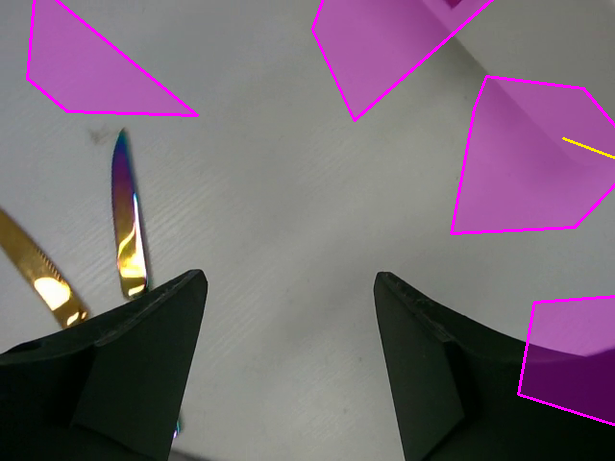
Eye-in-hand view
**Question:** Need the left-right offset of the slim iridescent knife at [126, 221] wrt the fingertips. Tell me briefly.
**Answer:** From here, 4.7 in to the left.

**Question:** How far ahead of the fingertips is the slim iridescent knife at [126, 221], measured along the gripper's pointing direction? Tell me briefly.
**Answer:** Roughly 3.7 in ahead of the tips.

